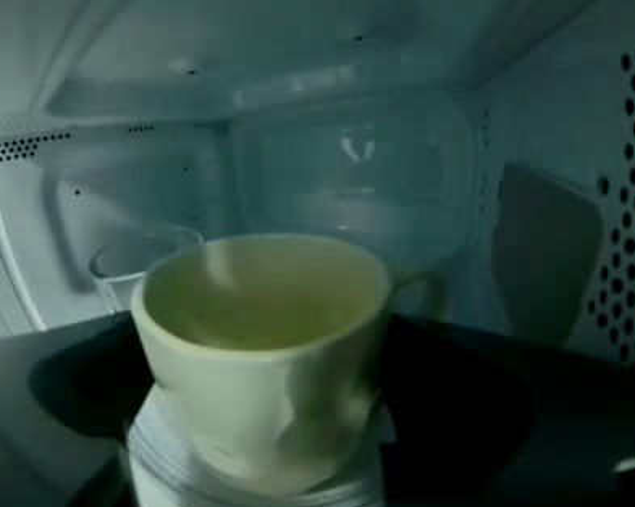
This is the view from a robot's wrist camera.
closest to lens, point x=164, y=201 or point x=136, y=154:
Point x=136, y=154.
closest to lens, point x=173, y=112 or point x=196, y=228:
Point x=173, y=112.
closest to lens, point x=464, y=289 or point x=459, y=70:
Point x=459, y=70.
